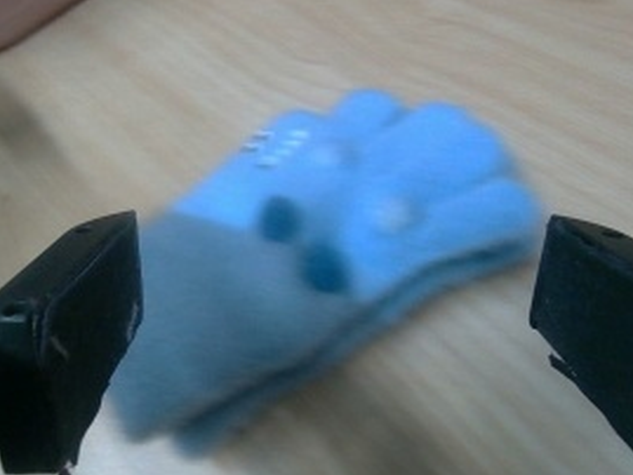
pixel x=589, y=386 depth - 3.4 inches
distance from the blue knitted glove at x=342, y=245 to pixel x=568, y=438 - 2.9 inches
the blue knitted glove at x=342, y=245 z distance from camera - 5.8 inches
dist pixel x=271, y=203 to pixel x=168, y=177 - 2.2 inches
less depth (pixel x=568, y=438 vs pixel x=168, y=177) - pixel x=568, y=438
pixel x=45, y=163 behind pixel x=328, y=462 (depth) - 2.7 inches
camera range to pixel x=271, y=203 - 6.1 inches
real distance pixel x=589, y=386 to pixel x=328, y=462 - 2.8 inches
